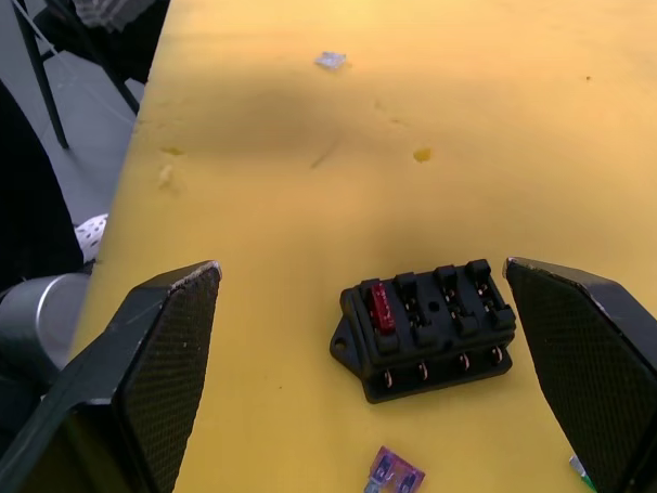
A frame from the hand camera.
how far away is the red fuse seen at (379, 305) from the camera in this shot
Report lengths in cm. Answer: 16.4 centimeters.
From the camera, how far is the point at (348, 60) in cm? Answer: 31.2 centimeters.
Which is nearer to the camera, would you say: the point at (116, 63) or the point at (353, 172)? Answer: The point at (353, 172).
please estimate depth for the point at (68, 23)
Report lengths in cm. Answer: 93.2 centimeters.
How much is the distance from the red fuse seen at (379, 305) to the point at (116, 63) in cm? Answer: 105.4 centimeters.
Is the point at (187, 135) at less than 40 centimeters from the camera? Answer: Yes.
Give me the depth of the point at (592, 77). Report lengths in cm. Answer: 31.0 centimeters.
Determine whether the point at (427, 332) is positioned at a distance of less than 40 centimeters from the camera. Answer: Yes.
